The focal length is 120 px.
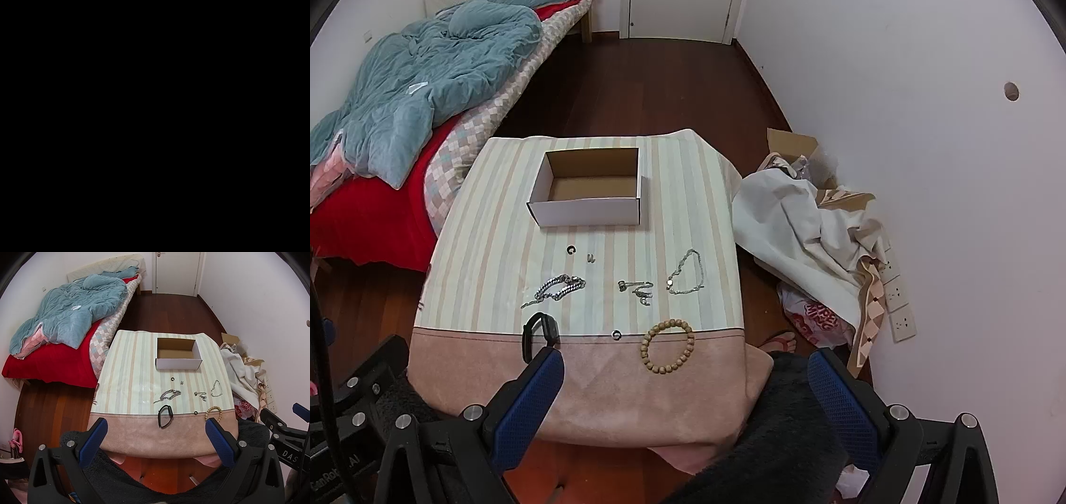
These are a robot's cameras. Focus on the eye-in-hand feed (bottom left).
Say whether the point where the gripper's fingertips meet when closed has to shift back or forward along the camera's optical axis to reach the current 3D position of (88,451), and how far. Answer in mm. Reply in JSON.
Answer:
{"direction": "back", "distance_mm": 63}

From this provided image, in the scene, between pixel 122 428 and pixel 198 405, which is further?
pixel 198 405

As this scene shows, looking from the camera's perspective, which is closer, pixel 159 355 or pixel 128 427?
pixel 128 427

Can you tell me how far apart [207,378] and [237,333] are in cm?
101.3

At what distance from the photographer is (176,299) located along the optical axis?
1.786 meters

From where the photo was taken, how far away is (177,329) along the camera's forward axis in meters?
1.304

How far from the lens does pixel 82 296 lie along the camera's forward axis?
79.9 cm

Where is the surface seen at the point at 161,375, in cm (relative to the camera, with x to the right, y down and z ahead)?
(2.1, -3.4, 47.6)

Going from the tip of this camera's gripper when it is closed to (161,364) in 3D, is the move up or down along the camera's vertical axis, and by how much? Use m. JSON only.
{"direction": "up", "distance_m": 0.109}

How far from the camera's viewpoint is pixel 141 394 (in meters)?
0.436

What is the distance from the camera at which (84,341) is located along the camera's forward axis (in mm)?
502

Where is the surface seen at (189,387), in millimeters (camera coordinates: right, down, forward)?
(129, 15, 452)

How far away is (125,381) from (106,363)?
13.9 cm

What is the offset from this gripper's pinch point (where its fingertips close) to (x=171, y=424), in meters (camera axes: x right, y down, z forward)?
(0.051, 0.104, 0.253)

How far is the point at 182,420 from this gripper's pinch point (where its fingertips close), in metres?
0.291

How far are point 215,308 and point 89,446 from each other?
2012mm

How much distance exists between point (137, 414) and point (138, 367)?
0.200 m

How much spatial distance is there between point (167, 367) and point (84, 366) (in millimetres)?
453

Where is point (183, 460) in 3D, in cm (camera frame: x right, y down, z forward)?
(18.8, 52.8, 67.5)

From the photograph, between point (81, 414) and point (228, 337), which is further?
point (228, 337)

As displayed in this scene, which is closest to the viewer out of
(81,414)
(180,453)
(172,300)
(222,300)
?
(180,453)

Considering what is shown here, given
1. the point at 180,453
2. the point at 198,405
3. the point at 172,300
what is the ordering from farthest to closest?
1. the point at 172,300
2. the point at 198,405
3. the point at 180,453

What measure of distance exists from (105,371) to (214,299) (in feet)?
6.191

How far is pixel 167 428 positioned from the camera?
1.240 ft

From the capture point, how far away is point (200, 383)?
1.512 feet

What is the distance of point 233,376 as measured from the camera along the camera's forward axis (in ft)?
2.580

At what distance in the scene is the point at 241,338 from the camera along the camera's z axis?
0.945 m
